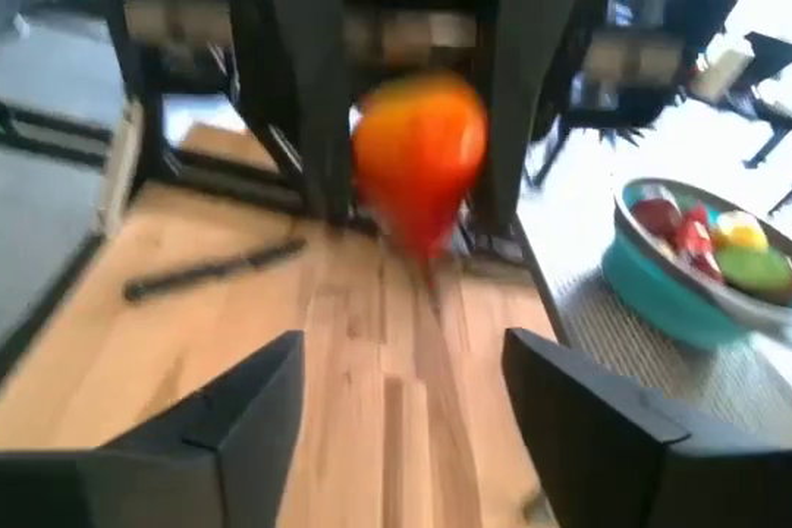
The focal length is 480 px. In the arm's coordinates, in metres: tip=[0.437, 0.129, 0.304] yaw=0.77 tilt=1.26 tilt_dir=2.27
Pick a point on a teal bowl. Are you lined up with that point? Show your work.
Teal bowl: pixel (698, 310)
Spot straight below the gripper: below the image
Offset right in the image ≈ 0.281 m
Offset up in the image ≈ 0.195 m
Image right, in the arm's axes = (cos(yaw), sin(yaw)) = (cos(0.77), sin(0.77)) = (0.718, 0.696)
Image up, in the arm's axes = (-sin(yaw), cos(yaw)) = (-0.696, 0.718)
Move = offset right × image right + offset up × image up = 0.281 × (0.718, 0.696) + 0.195 × (-0.696, 0.718) = (0.066, 0.336) m
Target = tip + move = (0.437, 0.129) + (0.066, 0.336) = (0.503, 0.465) m
Distance to move = √(0.066² + 0.336²) = 0.342 m
Lined up (within 0.02 m)? 0.342 ≥ 0.02, so no
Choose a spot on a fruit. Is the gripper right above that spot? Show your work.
Fruit: pixel (760, 272)
Spot straight below the gripper: below the image
Offset right in the image ≈ 0.332 m
Offset up in the image ≈ 0.220 m
Image right, in the arm's axes = (cos(yaw), sin(yaw)) = (cos(0.77), sin(0.77)) = (0.718, 0.696)
Image up, in the arm's axes = (-sin(yaw), cos(yaw)) = (-0.696, 0.718)
Move = offset right × image right + offset up × image up = 0.332 × (0.718, 0.696) + 0.220 × (-0.696, 0.718) = (0.085, 0.389) m
Target = tip + move = (0.437, 0.129) + (0.085, 0.389) = (0.522, 0.518) m
Distance to move = √(0.085² + 0.389²) = 0.398 m
Lined up (within 0.02 m)? 0.398 ≥ 0.02, so no
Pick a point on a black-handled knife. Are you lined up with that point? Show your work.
Black-handled knife: pixel (150, 285)
Spot straight below the gripper: below the image
Offset right in the image ≈ -0.178 m
Offset up in the image ≈ 0.285 m
Image right, in the arm's axes = (cos(yaw), sin(yaw)) = (cos(0.77), sin(0.77)) = (0.718, 0.696)
Image up, in the arm's axes = (-sin(yaw), cos(yaw)) = (-0.696, 0.718)
Move = offset right × image right + offset up × image up = -0.178 × (0.718, 0.696) + 0.285 × (-0.696, 0.718) = (-0.326, 0.081) m
Target = tip + move = (0.437, 0.129) + (-0.326, 0.081) = (0.111, 0.210) m
Distance to move = √((-0.326)² + 0.081²) = 0.336 m
Lined up (within 0.02 m)? 0.336 ≥ 0.02, so no
